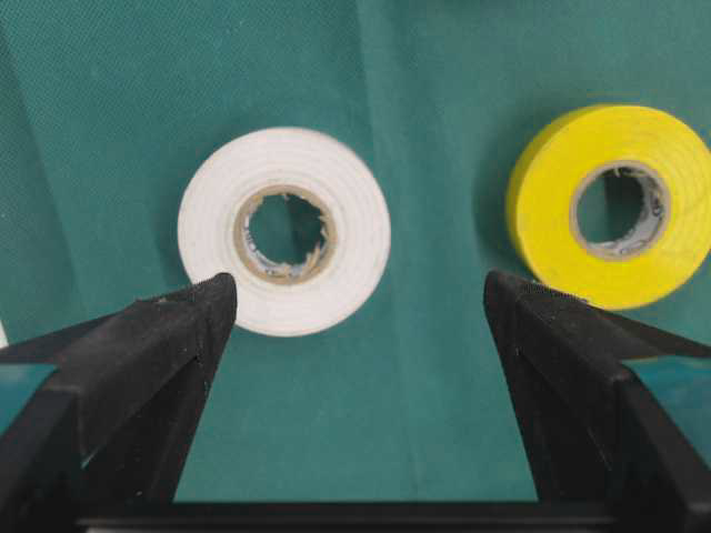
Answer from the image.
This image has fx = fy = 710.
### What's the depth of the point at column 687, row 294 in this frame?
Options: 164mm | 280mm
280mm

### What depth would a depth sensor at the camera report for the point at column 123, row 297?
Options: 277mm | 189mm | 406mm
277mm

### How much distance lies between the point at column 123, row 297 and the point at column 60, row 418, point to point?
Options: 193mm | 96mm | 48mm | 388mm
193mm

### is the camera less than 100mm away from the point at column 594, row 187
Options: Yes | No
No

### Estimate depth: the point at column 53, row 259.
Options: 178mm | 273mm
273mm

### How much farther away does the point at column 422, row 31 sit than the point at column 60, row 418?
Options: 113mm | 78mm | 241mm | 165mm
165mm

